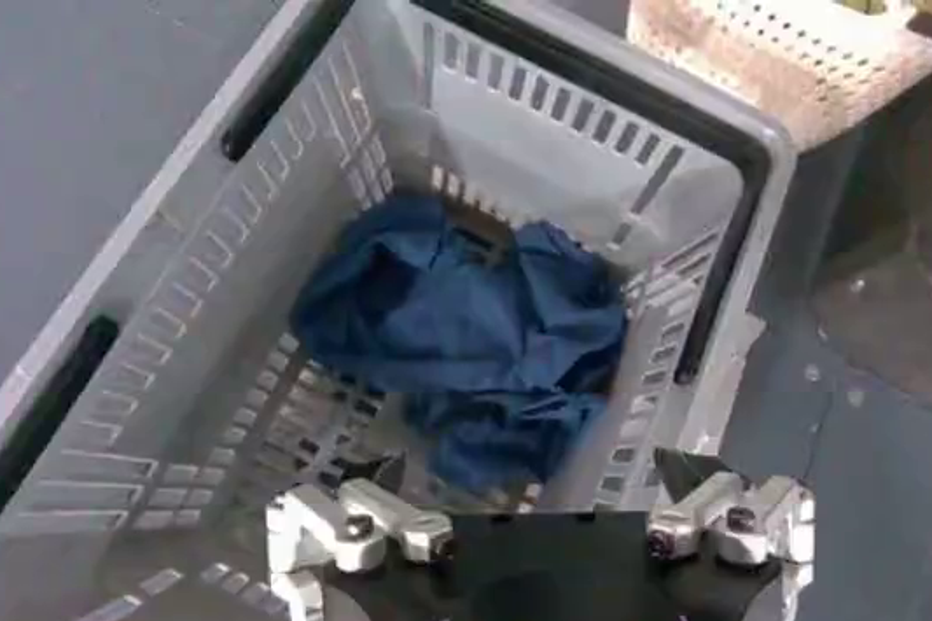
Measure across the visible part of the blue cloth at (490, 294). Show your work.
Physical span ~ 19.7 cm
Edges: (406, 411), (542, 223)
Span in the image = sqrt((542 - 406)**2 + (411 - 223)**2) = 232 px
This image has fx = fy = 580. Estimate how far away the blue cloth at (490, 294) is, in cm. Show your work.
Distance = focal length * physical span / span in the image = 580 * 19.7 / 232 = 49.2 cm
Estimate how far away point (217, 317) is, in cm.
37.7
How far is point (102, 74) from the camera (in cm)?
56.2
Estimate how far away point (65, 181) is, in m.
0.529
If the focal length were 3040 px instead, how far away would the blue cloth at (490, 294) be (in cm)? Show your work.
Distance = focal length * physical span / span in the image = 3040 * 19.7 / 232 = 258.1 cm
